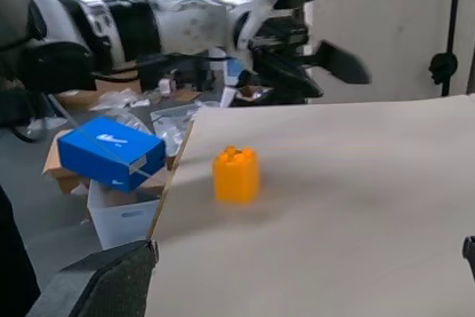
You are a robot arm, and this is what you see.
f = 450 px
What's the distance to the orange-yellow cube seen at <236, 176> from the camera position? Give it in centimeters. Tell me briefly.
The camera is separated from the orange-yellow cube seen at <236, 176> by 38.2 centimeters.
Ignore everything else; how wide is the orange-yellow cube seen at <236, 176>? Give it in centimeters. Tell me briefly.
To grasp the orange-yellow cube seen at <236, 176>, the gripper must open about 4.0 centimeters.
